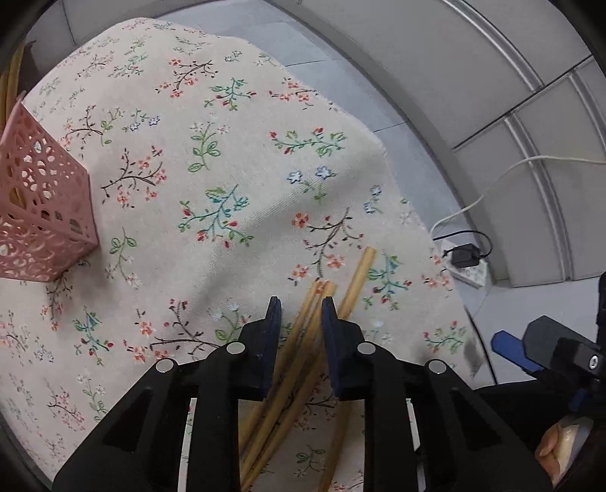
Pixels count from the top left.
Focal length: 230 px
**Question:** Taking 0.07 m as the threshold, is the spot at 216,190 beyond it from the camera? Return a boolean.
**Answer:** true

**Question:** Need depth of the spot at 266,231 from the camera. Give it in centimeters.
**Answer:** 13.7 cm

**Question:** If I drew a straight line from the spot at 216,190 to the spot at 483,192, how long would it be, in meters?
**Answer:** 0.597 m

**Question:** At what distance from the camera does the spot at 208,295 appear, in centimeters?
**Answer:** 12.6 cm

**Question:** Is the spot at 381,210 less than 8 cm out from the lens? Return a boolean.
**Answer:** false

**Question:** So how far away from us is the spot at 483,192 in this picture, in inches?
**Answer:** 17.4 in

